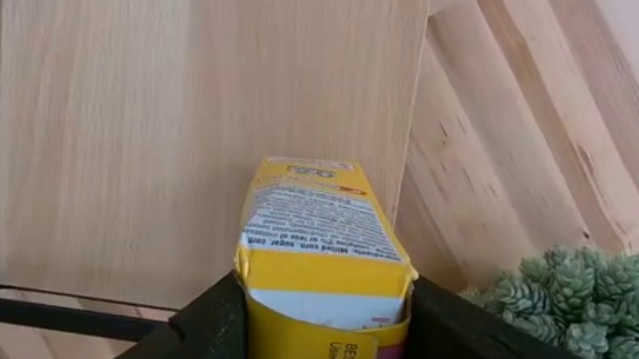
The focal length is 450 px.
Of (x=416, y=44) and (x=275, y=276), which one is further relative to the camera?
(x=416, y=44)

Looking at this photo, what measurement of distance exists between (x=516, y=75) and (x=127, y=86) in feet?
0.935

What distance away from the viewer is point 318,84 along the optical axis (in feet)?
0.683

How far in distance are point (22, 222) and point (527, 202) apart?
350 mm

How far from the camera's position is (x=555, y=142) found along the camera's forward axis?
36.4cm

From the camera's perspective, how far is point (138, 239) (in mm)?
214

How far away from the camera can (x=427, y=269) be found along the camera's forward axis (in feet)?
1.221

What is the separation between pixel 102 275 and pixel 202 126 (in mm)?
91

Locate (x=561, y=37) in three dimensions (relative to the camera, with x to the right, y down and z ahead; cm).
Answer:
(17.9, -10.5, 35.5)

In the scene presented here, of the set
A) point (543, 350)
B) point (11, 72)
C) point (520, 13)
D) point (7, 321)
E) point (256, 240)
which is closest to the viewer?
point (543, 350)

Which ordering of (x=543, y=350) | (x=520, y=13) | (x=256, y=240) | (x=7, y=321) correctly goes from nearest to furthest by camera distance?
1. (x=543, y=350)
2. (x=256, y=240)
3. (x=7, y=321)
4. (x=520, y=13)

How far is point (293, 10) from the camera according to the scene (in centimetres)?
20.5

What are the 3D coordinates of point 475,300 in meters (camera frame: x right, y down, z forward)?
(0.103, 0.081, 0.304)

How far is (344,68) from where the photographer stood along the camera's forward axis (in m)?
0.208

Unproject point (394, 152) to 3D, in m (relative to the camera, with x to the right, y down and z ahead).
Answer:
(0.034, -0.012, 0.212)

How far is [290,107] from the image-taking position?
0.685ft

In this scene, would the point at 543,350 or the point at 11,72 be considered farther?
the point at 11,72

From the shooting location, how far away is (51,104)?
208mm

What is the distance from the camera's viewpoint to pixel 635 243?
0.372 meters

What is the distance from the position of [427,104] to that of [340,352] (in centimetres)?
30.2

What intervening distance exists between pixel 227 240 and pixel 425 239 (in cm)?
20.4

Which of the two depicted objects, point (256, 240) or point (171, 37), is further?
point (171, 37)

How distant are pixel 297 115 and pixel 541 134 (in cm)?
23.7
